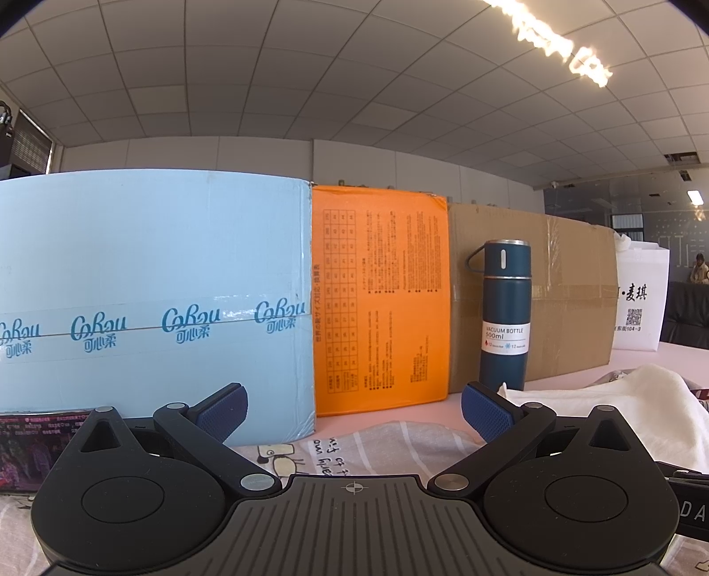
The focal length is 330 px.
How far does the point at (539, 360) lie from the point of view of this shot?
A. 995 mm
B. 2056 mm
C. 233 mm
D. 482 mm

D

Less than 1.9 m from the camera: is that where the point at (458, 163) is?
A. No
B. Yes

A

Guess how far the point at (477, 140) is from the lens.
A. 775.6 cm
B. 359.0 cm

B

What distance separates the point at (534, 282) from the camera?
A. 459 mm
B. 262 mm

A

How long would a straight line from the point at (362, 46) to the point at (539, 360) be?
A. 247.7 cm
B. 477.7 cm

A

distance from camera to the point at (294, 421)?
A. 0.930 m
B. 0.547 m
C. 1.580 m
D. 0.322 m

D

